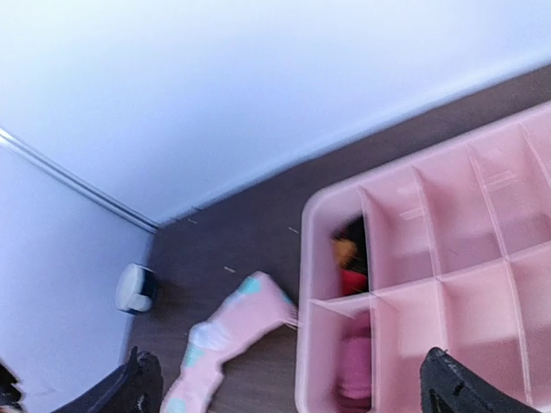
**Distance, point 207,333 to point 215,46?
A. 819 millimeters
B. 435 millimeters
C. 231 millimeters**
B. 435 millimeters

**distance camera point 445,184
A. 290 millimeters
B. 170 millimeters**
A. 290 millimeters

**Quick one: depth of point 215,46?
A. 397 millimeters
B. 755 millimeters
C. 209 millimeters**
A. 397 millimeters

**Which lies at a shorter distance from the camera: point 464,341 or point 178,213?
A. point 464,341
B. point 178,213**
A. point 464,341

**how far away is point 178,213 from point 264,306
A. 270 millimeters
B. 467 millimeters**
B. 467 millimeters

